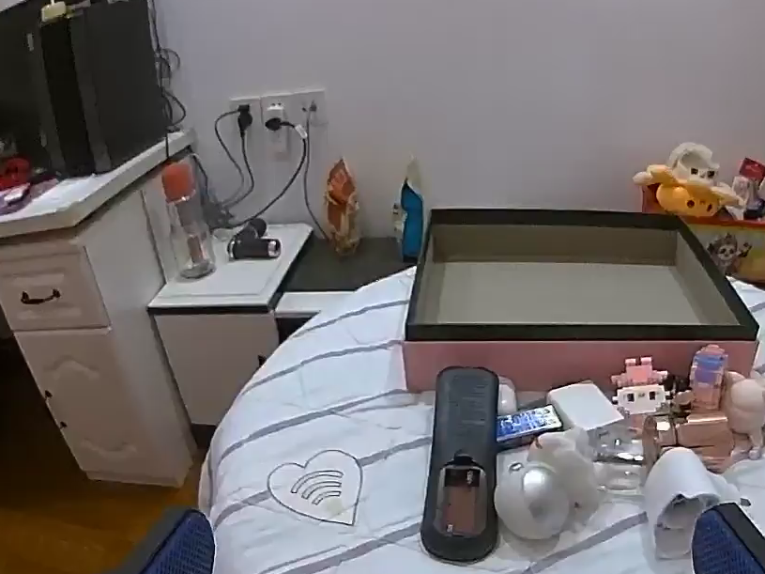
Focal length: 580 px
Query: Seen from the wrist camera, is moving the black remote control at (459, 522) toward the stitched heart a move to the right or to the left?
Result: Left.
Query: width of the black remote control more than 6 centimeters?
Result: No.
